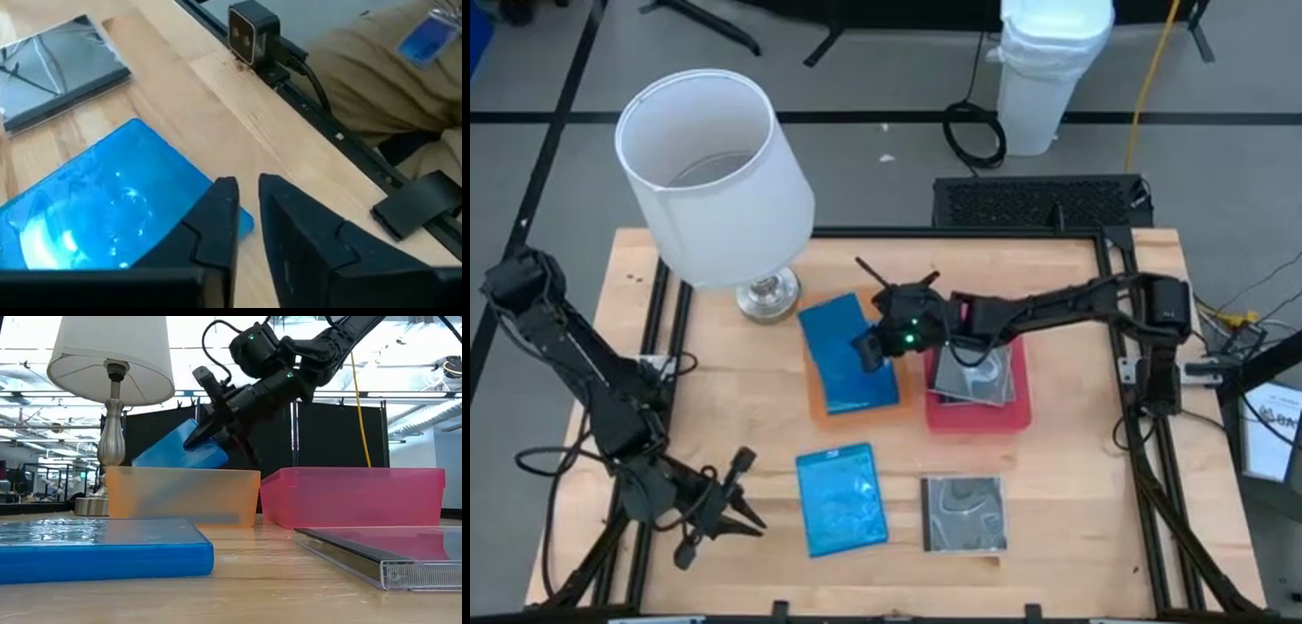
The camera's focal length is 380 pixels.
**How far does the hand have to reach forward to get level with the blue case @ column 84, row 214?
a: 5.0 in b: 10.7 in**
a

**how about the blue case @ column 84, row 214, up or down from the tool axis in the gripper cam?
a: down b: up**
a

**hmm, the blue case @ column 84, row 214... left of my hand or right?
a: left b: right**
a

